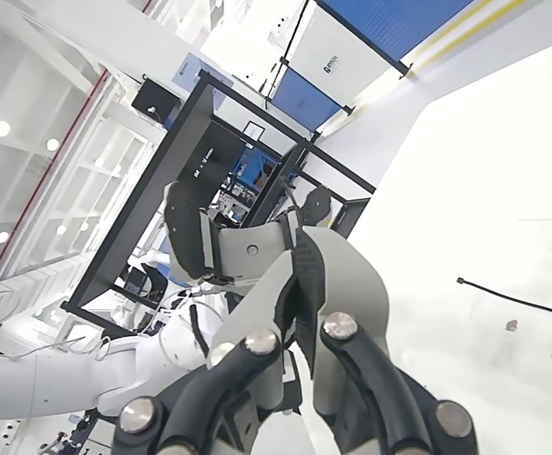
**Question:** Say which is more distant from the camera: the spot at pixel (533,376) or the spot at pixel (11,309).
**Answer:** the spot at pixel (11,309)

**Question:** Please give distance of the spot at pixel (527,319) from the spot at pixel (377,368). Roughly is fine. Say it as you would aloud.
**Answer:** twenty-six centimetres

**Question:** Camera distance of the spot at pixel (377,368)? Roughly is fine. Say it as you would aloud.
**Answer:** seven centimetres

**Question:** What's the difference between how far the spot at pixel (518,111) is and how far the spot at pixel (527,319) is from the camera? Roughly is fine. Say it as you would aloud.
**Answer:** fourteen centimetres

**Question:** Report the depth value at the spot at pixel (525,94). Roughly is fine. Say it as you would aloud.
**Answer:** thirty-nine centimetres

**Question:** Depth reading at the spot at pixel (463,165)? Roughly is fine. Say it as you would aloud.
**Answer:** forty-four centimetres

